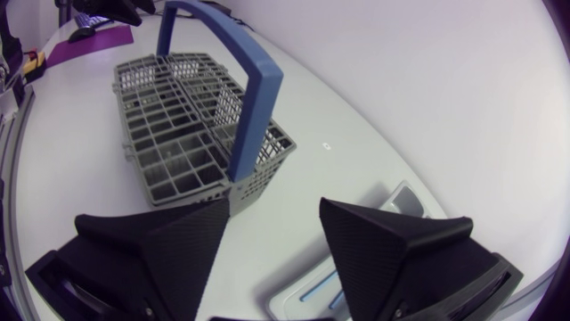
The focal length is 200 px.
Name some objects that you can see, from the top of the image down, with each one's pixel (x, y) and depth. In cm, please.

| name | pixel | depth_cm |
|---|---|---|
| gray cutlery basket | [181, 114] | 17.6 |
| white plastic tray | [318, 293] | 21.4 |

